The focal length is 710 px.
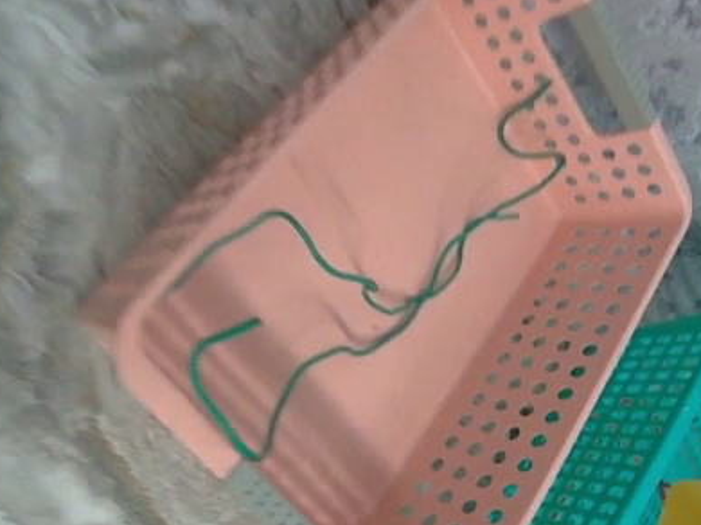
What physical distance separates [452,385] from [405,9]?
216 mm

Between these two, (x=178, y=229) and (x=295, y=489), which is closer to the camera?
(x=178, y=229)

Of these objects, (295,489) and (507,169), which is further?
(507,169)

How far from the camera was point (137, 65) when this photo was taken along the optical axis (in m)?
0.299

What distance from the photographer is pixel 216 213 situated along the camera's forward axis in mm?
233

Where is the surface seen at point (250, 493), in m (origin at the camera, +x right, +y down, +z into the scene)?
(-0.034, 0.079, 0.239)

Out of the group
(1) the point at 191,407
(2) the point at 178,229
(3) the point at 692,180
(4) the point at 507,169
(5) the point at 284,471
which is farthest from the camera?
(3) the point at 692,180

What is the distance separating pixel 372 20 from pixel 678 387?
10.12 inches

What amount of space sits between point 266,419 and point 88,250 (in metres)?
0.117

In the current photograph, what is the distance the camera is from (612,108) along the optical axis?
399mm

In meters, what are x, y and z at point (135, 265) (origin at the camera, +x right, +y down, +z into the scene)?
(-0.084, 0.001, 0.270)

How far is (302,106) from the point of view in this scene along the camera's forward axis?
0.280 meters

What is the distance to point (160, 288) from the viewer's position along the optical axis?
0.220 m

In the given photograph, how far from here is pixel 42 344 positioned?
27.5 cm

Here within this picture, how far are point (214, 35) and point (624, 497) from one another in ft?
0.975

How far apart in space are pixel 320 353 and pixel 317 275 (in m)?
0.039

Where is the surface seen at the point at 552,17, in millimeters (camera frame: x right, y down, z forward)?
(105, -128, 375)

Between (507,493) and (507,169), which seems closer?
(507,493)

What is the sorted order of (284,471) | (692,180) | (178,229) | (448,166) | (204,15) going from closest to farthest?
(178,229), (204,15), (284,471), (448,166), (692,180)

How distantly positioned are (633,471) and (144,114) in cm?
29.4

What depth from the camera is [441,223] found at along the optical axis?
0.409 meters

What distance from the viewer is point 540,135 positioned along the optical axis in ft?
1.436

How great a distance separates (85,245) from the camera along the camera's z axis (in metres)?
0.286
